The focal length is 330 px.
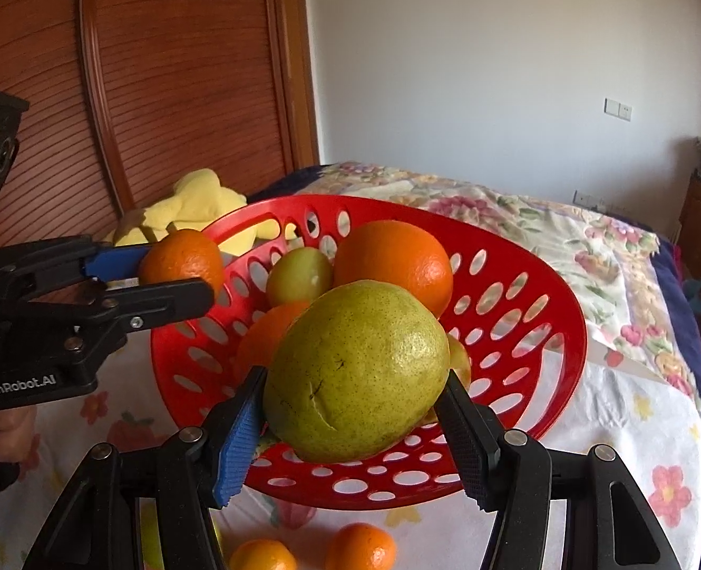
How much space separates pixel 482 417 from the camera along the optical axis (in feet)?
0.267

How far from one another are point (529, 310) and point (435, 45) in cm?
187.7

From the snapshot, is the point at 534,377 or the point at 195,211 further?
the point at 195,211

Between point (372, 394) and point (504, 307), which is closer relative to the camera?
point (372, 394)

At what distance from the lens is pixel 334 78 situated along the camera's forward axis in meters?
1.831

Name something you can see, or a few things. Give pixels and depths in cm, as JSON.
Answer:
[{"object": "shared basket", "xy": [566, 338], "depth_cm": 12.8}, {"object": "wooden wardrobe door", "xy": [192, 95], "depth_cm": 74.7}]

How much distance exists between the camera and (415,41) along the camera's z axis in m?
1.452

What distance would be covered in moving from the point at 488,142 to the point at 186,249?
191.7 cm

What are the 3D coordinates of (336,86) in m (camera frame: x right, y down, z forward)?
(-0.095, -1.311, 1.863)

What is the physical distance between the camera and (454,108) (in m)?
1.608

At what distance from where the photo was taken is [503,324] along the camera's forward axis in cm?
19.5

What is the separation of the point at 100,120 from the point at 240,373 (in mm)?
797

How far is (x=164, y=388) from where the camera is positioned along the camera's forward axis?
0.129 m

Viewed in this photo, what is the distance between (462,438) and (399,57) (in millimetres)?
2040

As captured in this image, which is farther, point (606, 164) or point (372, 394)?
point (606, 164)

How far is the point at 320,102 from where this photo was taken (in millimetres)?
1989

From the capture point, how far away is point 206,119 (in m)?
0.826

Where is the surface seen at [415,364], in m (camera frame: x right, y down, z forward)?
(0.018, 0.022, 0.087)
